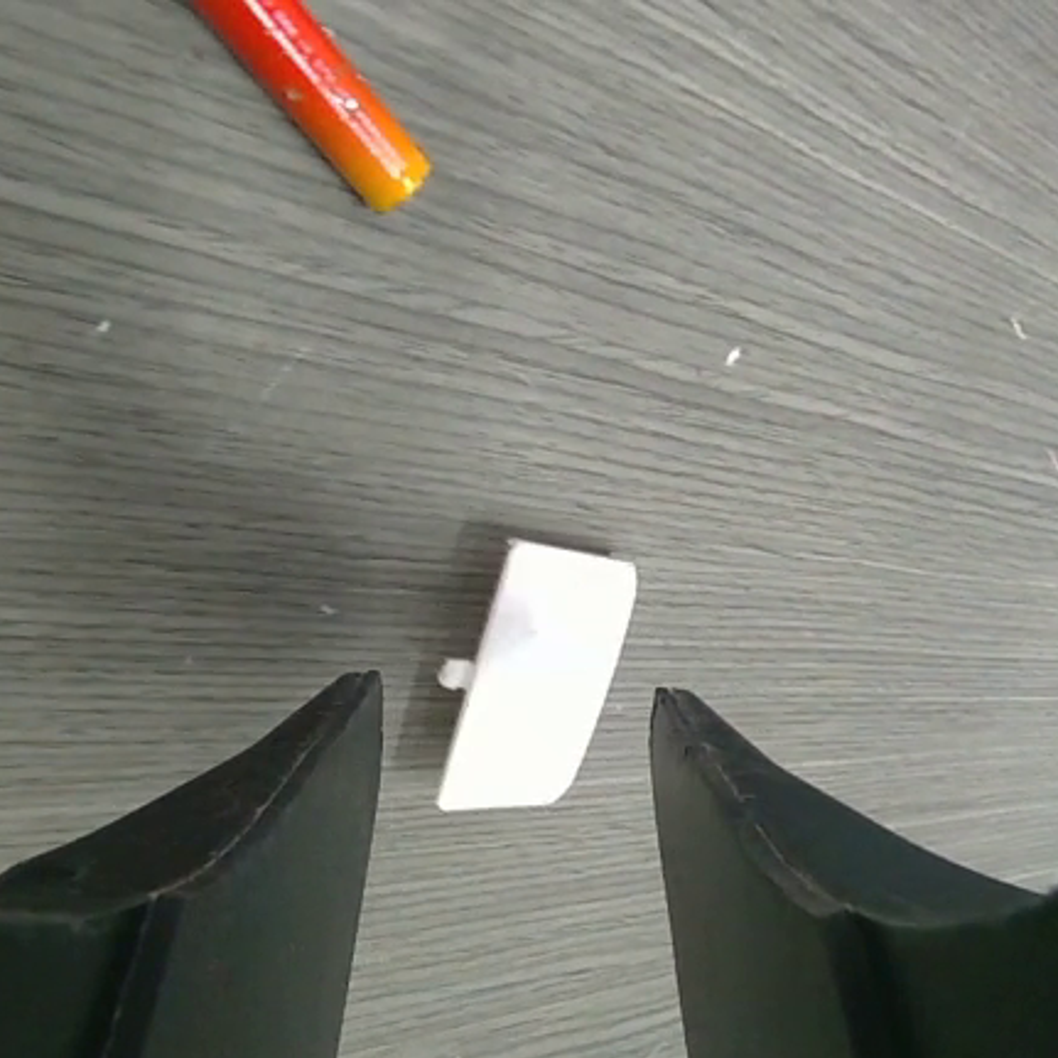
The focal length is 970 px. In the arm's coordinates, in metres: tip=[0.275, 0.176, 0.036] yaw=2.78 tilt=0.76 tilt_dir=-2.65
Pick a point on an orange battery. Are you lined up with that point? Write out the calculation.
Orange battery: at (278, 42)
Spot straight below the gripper: (444, 654)
Offset right in the image ~ -0.028 m
Offset up in the image ~ 0.090 m
Image right, in the arm's axes = (cos(yaw), sin(yaw)) = (cos(2.78), sin(2.78)) = (-0.935, 0.354)
Image up, in the arm's axes = (-sin(yaw), cos(yaw)) = (-0.354, -0.935)
Move = offset right * image right + offset up * image up = -0.028 * (-0.935, 0.354) + 0.090 * (-0.354, -0.935) = (-0.006, -0.094) m
Target = tip + move = (0.275, 0.176) + (-0.006, -0.094) = (0.269, 0.082) m
Distance to move = sqrt((-0.006)**2 + (-0.094)**2) = 0.094 m
Lined up (within 0.02 m)? 0.094 >= 0.02, so no
